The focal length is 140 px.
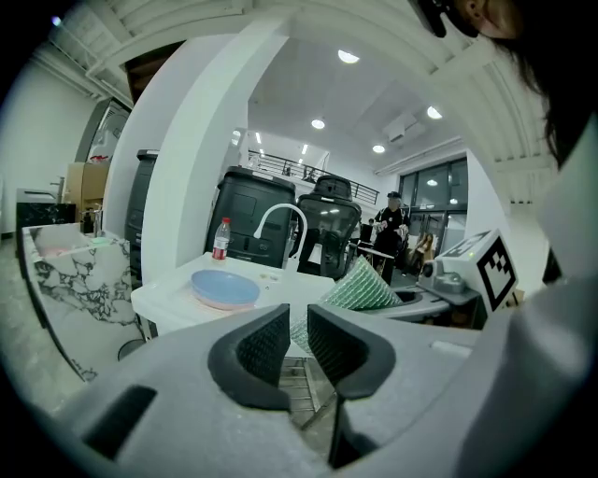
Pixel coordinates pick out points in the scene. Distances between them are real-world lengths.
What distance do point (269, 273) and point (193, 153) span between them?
63.1cm

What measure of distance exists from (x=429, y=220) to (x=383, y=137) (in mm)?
3704

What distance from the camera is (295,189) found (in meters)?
0.976

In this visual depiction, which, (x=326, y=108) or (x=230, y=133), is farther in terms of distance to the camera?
(x=326, y=108)

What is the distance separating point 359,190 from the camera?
6077 millimetres

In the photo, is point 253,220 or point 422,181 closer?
point 253,220

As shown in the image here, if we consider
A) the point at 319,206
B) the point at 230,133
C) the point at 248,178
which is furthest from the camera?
the point at 319,206

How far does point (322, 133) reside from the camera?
5180mm

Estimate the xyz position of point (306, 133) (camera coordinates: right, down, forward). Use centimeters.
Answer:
(32.5, -440.3, 527.1)

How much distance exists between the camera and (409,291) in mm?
137

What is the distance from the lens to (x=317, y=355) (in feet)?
0.278

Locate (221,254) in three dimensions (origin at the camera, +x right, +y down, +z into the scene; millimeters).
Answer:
(-350, 82, 597)

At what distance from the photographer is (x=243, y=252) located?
91.7cm

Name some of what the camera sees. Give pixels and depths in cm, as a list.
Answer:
- red-capped bottle (220, 239): 58.5 cm
- curved white tap (304, 231): 65.0 cm

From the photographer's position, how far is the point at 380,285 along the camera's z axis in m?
0.131

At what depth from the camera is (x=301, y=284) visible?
2.172 feet

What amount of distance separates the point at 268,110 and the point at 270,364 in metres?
6.726

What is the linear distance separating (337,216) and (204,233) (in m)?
0.914
